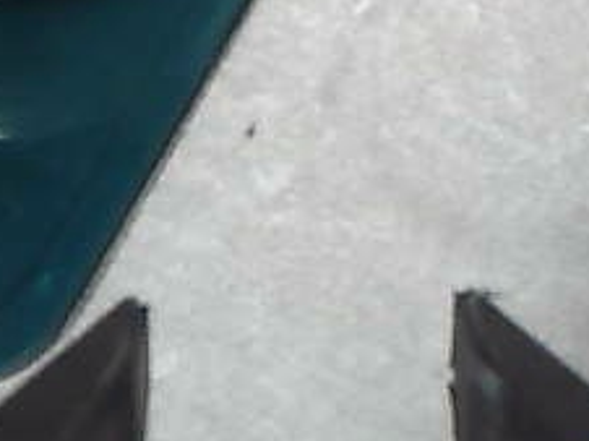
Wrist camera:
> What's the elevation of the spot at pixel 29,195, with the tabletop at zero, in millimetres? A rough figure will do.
approximately 0 mm
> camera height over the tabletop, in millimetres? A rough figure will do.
approximately 283 mm
